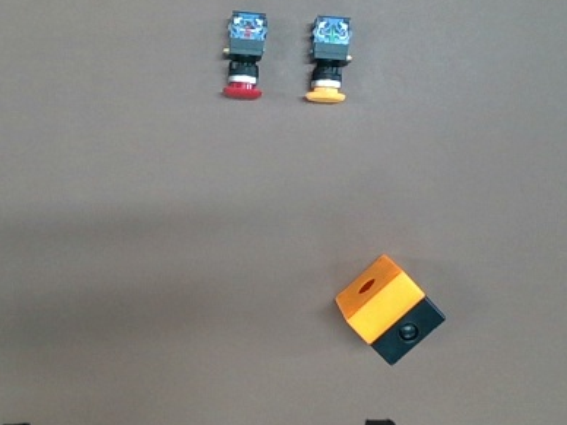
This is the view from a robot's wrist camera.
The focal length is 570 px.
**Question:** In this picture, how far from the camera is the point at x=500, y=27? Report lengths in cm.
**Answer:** The depth is 57.9 cm.

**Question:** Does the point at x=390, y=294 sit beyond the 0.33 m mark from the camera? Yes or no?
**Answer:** Yes

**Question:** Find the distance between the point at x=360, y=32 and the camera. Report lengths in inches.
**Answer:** Roughly 22.4 in.

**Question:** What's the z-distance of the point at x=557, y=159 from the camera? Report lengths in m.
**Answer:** About 0.606 m.

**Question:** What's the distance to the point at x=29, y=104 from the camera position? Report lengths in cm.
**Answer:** About 55.8 cm.

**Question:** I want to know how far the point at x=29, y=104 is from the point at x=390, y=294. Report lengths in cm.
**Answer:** The distance is about 40.5 cm.

